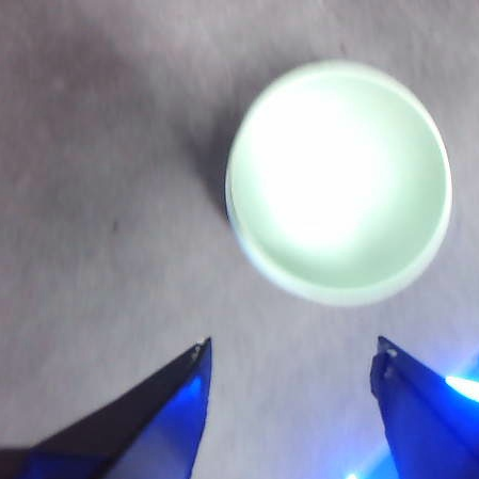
- What's the approach-axis offset to the top green bowl @ x=339, y=181 from the fingertips (cm)?
- 25.4 centimetres
- Do I correct left or right to get aligned with the top green bowl @ x=339, y=181?
- right
